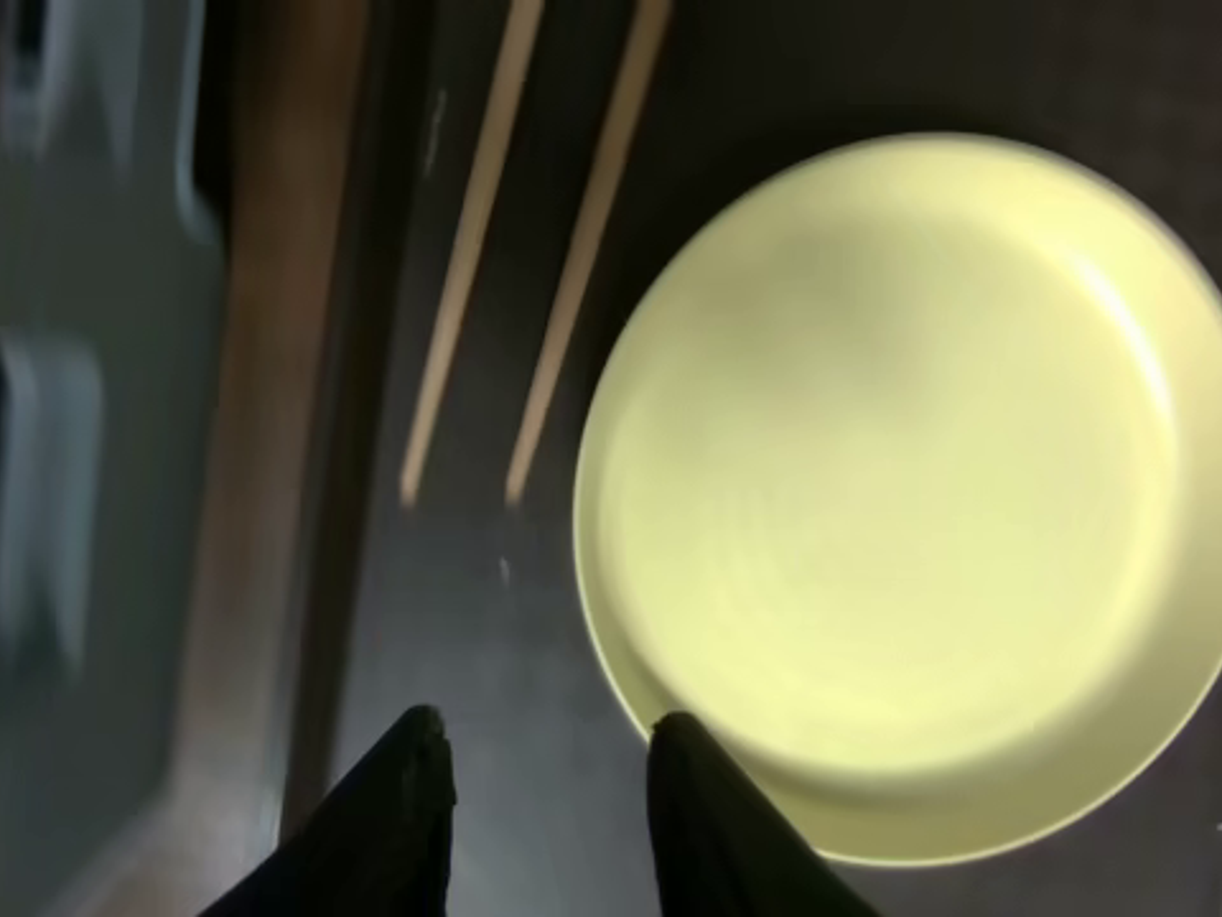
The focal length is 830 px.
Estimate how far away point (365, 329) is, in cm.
20.9
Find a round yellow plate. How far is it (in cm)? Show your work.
Position in the image: (920, 497)
Edges: (646, 295), (1208, 686)
Size in the image = √((1208 − 646)² + (686 − 295)²) = 685 px
Real size ≈ 19.2 cm
Distance from the camera = focal length × real size / size in the image = 830 × 19.2 / 685 = 23.3 cm
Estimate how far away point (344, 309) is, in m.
0.208
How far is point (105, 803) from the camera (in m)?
0.179
